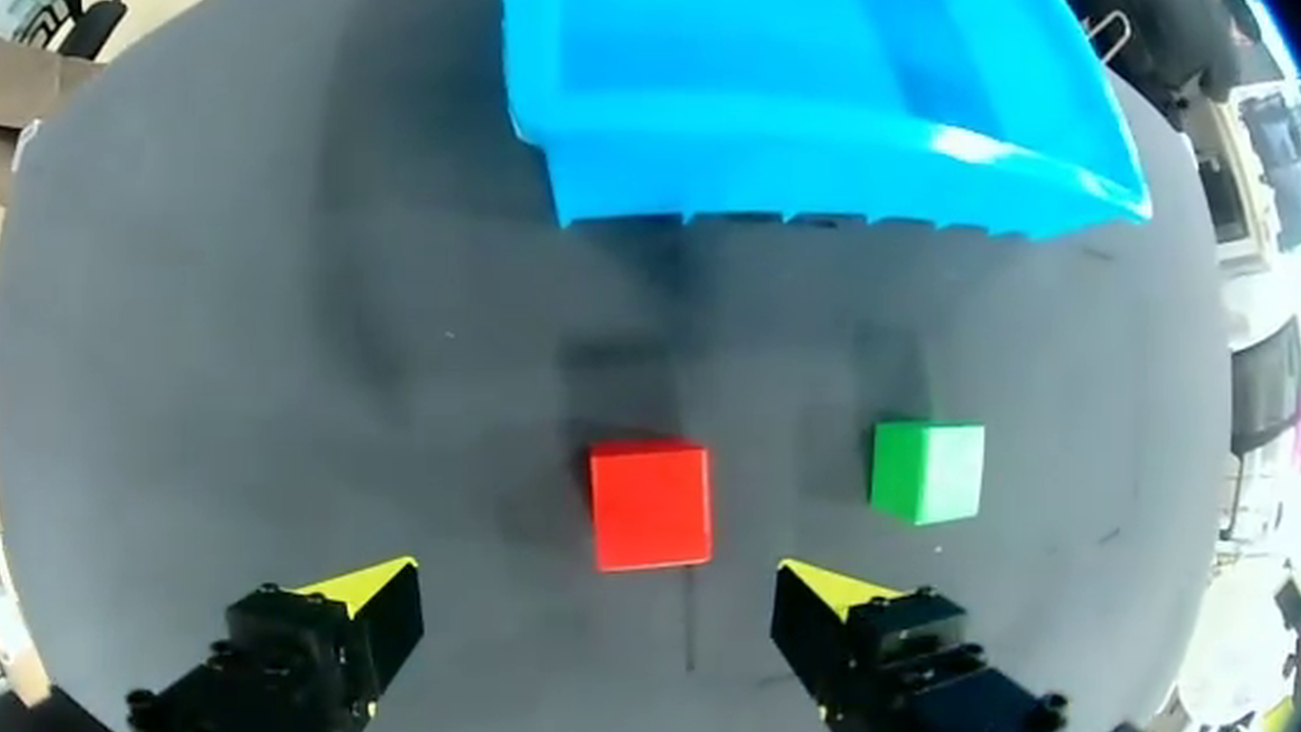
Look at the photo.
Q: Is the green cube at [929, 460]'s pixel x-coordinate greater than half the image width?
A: Yes.
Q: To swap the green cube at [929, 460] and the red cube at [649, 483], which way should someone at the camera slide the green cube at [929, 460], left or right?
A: Left.
